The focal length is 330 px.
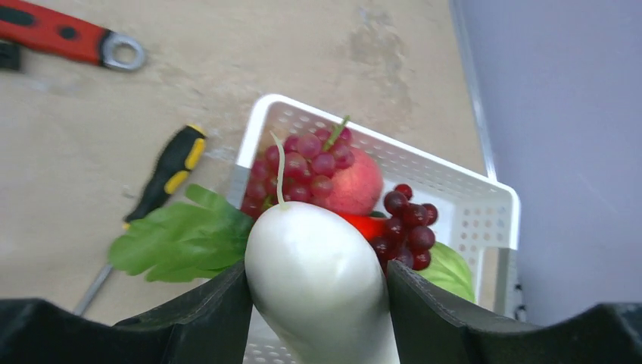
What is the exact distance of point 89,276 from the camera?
0.262m

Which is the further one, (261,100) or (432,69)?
(432,69)

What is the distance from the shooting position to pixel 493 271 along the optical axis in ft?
1.248

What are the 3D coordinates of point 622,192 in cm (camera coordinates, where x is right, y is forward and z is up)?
(33.9, 37.2, -0.8)

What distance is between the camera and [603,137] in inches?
15.06

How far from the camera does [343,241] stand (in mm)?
122

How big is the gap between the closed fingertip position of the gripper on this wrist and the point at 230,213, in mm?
108

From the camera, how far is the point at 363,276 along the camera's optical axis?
4.74 inches

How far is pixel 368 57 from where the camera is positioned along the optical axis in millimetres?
404

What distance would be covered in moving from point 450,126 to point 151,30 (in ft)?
1.197

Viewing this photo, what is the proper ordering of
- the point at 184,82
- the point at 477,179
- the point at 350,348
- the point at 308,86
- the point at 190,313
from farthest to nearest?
the point at 308,86 → the point at 477,179 → the point at 184,82 → the point at 350,348 → the point at 190,313

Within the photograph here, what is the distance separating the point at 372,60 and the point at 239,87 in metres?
0.172

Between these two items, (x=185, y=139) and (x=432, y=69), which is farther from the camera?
(x=432, y=69)

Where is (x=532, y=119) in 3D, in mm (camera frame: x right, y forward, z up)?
(287, 454, 92)

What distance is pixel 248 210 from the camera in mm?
245

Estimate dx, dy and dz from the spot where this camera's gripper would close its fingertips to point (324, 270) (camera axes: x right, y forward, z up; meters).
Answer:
(0.001, -0.032, 0.007)

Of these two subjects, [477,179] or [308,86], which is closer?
[477,179]

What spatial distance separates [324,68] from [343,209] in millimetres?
179

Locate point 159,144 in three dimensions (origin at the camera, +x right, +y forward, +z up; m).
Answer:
(-0.152, 0.297, 0.038)

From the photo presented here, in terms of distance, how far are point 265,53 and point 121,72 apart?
137mm

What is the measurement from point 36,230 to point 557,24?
1.950 feet

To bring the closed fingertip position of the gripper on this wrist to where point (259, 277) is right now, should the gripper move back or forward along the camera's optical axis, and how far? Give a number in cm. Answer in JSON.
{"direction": "back", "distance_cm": 2.9}

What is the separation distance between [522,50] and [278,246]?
1.619 ft

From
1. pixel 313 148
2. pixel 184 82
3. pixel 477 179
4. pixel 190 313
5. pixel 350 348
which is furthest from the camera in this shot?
pixel 477 179

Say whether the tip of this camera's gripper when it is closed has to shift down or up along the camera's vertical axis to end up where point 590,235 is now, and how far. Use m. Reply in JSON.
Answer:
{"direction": "down", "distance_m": 0.026}

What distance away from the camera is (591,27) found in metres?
0.381

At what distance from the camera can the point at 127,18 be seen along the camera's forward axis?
30.0 cm
